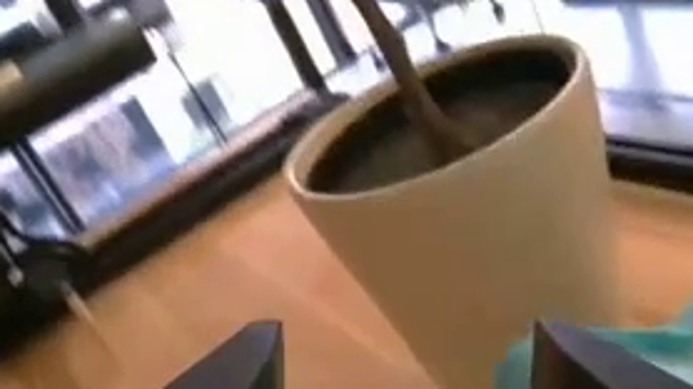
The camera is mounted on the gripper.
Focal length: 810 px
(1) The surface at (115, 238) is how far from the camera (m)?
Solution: 0.771
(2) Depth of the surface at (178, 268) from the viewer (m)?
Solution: 0.690
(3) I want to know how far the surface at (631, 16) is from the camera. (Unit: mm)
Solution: 3138
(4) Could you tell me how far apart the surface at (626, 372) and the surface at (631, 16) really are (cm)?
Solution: 330.9
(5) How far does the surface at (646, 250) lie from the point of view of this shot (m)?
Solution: 0.431
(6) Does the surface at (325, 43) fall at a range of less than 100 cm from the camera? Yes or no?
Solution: no
